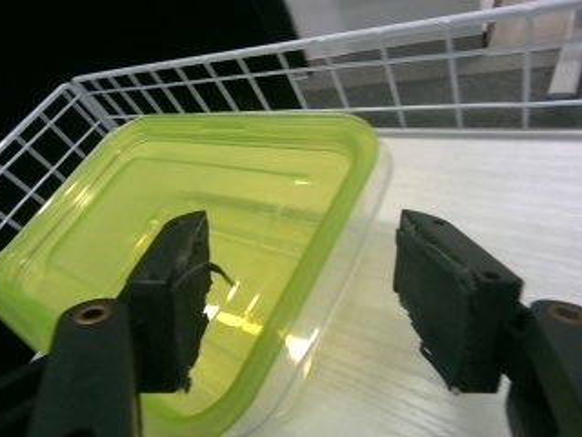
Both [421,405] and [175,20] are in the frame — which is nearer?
[421,405]

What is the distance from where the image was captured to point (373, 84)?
1.68 metres

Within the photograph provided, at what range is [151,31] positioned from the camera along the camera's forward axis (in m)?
1.23

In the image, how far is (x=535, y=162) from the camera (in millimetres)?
153

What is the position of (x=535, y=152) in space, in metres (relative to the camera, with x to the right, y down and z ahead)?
(0.093, -0.025, 0.155)

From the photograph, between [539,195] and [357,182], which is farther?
[539,195]

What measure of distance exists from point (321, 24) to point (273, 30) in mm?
225

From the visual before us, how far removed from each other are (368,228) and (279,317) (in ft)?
0.25

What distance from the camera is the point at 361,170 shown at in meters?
0.12

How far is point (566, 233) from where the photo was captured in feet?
0.43

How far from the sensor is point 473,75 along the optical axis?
148.0 centimetres

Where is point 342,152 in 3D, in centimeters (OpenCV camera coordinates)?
(1.8, -2.4, 14.3)

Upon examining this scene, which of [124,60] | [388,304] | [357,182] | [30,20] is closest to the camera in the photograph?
[357,182]

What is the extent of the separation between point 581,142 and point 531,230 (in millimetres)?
43

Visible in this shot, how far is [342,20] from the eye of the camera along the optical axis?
1722 millimetres

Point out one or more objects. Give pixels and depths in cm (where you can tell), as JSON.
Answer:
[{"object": "pale wooden shelf", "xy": [542, 208], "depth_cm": 14.1}, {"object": "container", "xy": [186, 203]}]

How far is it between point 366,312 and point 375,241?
1.20 inches

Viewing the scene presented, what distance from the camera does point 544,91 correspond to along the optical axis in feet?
4.30
